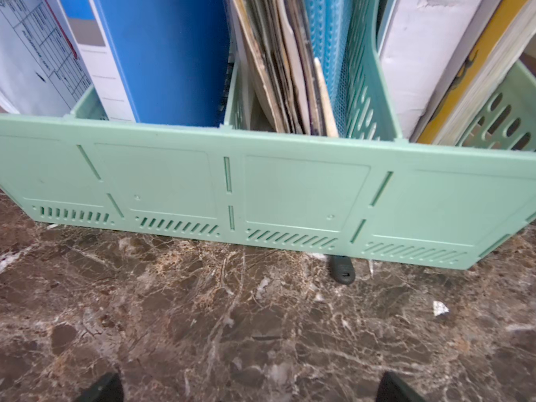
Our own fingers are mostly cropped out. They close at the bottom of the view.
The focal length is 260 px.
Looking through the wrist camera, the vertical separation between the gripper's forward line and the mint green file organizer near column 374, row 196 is 0.042 m up.
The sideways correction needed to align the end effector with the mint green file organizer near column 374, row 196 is 0.068 m to the right.
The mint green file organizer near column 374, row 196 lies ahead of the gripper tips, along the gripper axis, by 0.072 m.
